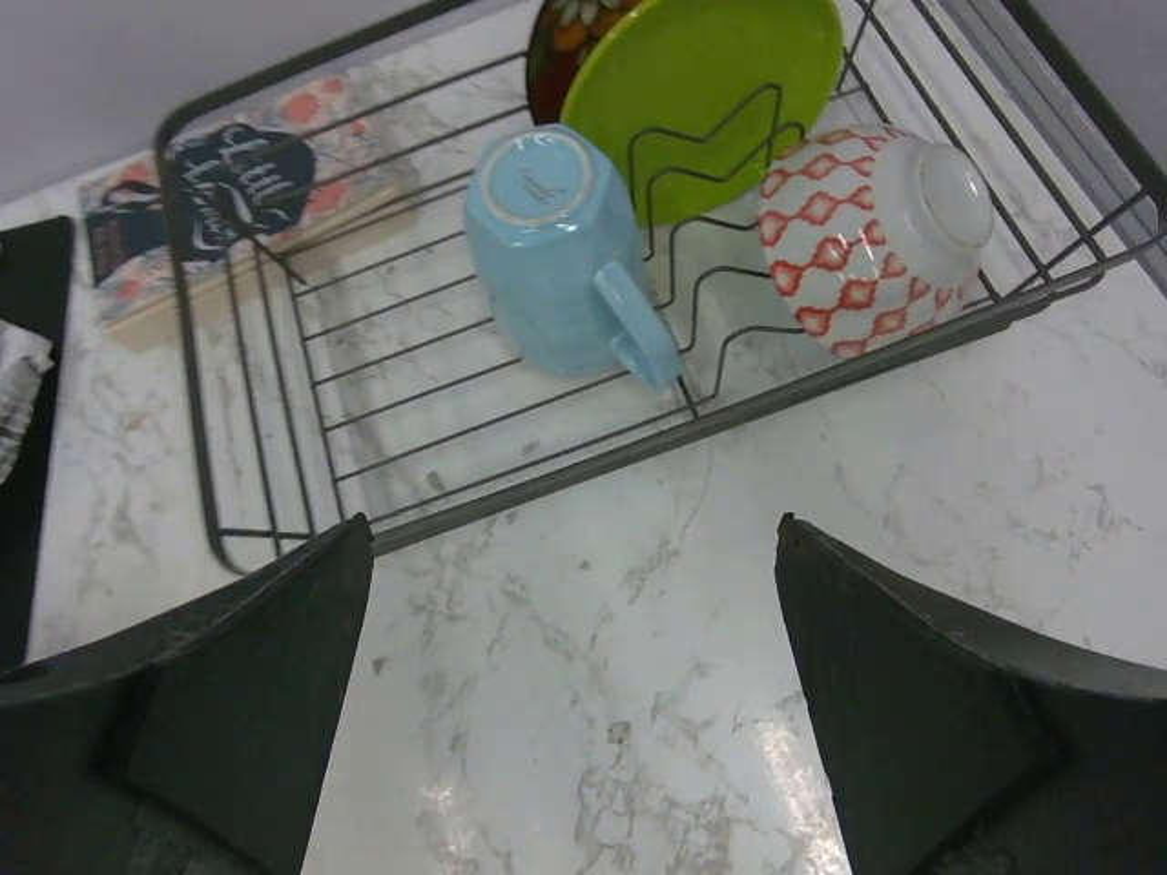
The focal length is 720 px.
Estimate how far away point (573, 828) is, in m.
0.331
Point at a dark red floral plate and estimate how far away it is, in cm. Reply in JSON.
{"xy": [557, 44], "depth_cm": 34.6}
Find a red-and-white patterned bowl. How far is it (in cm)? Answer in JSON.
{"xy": [876, 208], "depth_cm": 29.2}
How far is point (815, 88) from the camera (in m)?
0.363
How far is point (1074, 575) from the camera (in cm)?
34.0
